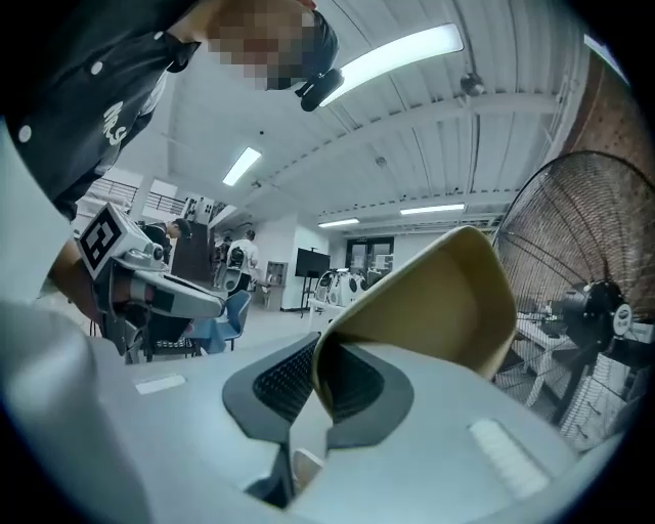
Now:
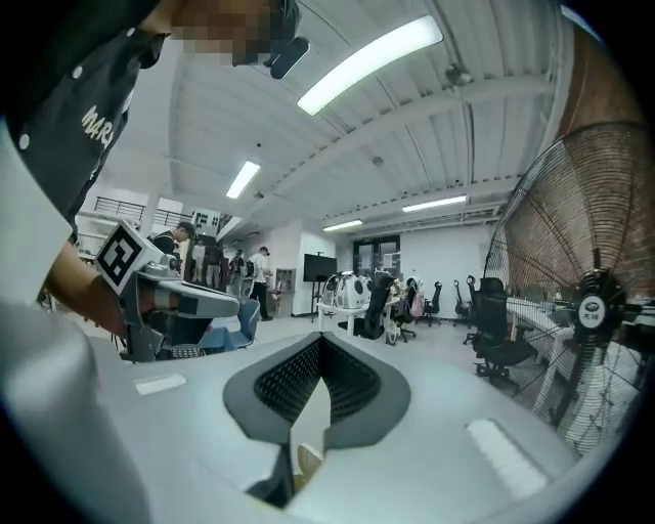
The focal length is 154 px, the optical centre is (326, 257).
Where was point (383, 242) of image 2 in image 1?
[377, 242]
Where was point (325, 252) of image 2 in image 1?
[319, 248]
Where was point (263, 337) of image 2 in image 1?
[252, 330]
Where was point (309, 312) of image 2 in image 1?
[299, 307]
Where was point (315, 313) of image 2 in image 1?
[305, 309]
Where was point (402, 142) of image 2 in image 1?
[407, 145]
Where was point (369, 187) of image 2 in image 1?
[369, 187]
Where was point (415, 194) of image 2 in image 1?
[413, 198]
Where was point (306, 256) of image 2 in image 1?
[299, 250]
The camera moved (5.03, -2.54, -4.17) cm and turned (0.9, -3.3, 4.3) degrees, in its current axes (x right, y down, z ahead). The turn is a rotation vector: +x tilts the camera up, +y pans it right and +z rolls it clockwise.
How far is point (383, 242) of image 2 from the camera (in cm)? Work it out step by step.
Same point in image 1: (377, 242)
Lens distortion: small
Without the rotation = (377, 242) rotated by (-0.9, 3.3, -4.3) degrees = (386, 240)
Disparity in x = 386 - 383 = 3 px, too small to triangulate
Depth ≈ 477.0 cm
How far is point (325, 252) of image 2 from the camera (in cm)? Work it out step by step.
Same point in image 1: (319, 248)
Lens distortion: small
Without the rotation = (319, 248) rotated by (-0.9, 3.3, -4.3) degrees = (327, 251)
Disparity in x = 327 - 325 = 2 px, too small to triangulate
Depth ≈ 466.2 cm
